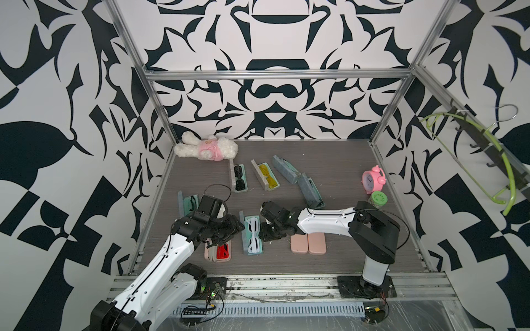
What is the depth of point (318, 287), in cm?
76.4
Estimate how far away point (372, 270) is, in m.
0.584
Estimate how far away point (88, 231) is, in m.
0.672
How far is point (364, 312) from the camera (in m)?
0.718
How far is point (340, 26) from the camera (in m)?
0.808
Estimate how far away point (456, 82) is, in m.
0.738
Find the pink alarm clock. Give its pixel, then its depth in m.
(373, 180), 0.944 m
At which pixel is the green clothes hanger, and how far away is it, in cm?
(511, 208), 53.8 cm
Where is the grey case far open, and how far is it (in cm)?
(293, 175), 98.1 cm
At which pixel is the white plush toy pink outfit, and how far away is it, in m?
(217, 149), 1.069 m
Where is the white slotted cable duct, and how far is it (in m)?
(249, 309), 0.716 m
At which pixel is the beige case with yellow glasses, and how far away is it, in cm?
(266, 176), 104.8 cm
